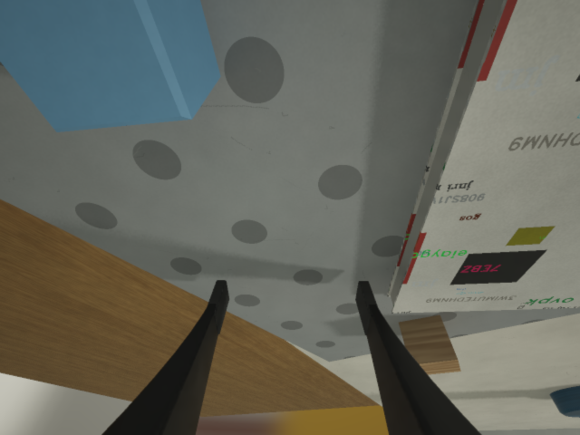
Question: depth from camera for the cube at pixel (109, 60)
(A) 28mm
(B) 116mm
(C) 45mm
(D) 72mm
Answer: C

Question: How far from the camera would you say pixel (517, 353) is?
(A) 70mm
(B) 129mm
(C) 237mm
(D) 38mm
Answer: C

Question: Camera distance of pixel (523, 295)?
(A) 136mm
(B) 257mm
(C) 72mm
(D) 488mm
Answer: A

